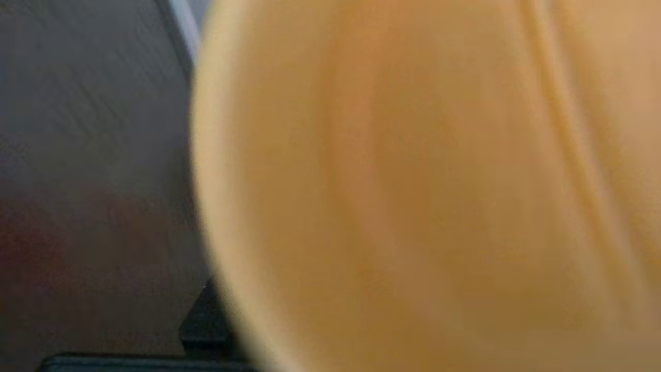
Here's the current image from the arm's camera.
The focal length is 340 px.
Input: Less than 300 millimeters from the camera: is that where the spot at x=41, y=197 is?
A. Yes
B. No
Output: A. Yes
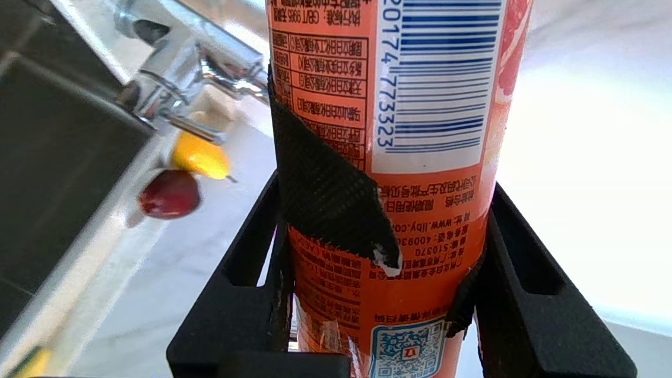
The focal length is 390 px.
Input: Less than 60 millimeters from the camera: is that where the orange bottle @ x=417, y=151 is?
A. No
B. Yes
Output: A. No
